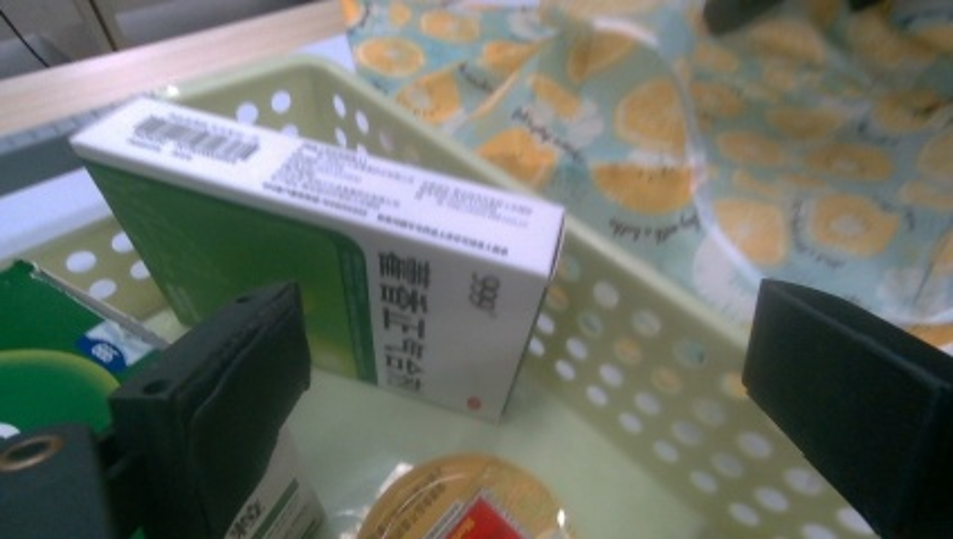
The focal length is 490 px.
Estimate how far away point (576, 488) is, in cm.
18.2
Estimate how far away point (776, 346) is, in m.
0.085
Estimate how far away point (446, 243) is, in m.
0.126
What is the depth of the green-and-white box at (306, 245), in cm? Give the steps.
Real size: about 13.8 cm
Endpoints: (93, 179), (535, 316)
Size in pixels = sqrt((535 - 93)^2 + (316 - 179)^2) = 463 px
Depth = focal length * real size / size in pixels = 490 * 13.8 / 463 = 14.6 cm
